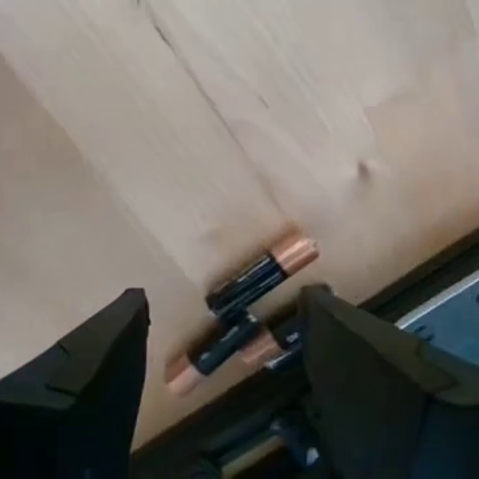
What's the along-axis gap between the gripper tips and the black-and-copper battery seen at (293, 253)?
69mm
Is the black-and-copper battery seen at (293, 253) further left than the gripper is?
No
